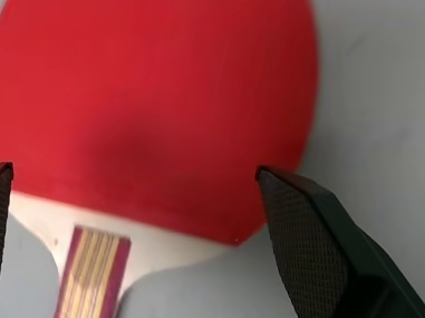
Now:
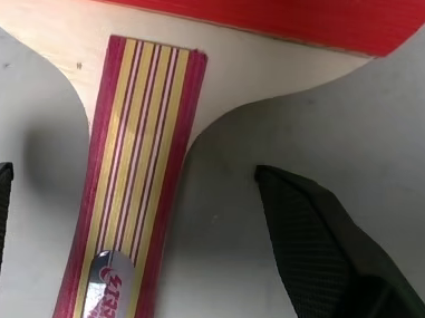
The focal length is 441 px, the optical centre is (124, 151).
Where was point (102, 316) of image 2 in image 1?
out of view
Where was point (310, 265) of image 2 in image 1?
on the gripper
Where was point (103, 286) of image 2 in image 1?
out of view
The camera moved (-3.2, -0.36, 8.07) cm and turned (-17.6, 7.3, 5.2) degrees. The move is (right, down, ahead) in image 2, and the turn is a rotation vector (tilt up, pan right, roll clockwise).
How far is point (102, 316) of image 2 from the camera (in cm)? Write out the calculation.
Match in image 1: out of view, so can't triangulate
Depth ≈ 13.3 cm
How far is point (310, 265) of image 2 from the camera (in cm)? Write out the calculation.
Match in image 1: it moves with the camera, so can't triangulate
Depth ≈ 10.1 cm
